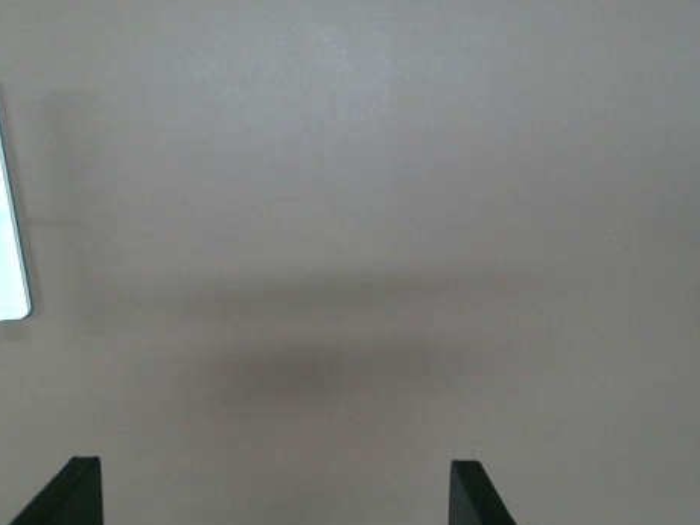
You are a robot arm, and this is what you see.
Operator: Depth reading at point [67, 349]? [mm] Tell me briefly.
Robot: 600 millimetres from the camera.
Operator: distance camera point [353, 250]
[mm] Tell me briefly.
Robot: 588 millimetres or so.
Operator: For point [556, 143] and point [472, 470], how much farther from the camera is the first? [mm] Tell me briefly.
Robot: About 429 millimetres.
